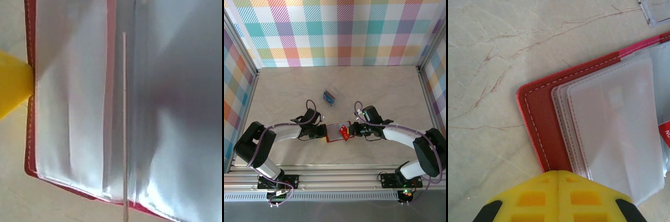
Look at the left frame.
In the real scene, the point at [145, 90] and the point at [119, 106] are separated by 0.6 inches, point to point.
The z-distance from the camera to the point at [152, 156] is 5.7 inches.
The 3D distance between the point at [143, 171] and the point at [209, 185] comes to 1.2 inches.
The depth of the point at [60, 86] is 7.0 inches.
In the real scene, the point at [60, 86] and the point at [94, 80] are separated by 1.0 inches, point to point.
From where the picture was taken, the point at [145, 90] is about 5.7 inches away.
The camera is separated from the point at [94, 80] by 6.3 inches.
